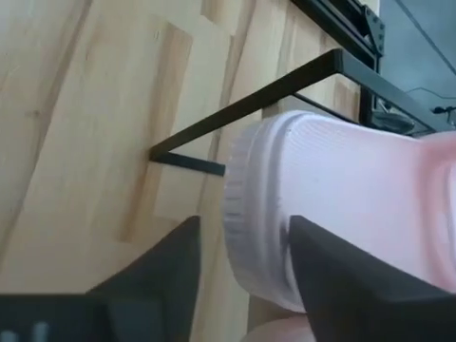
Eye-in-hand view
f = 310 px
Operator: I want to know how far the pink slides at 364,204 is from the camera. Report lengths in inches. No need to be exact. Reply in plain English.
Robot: About 5 inches from the camera.
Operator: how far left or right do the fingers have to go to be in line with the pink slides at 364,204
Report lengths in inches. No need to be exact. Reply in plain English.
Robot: Approximately 2 inches right.
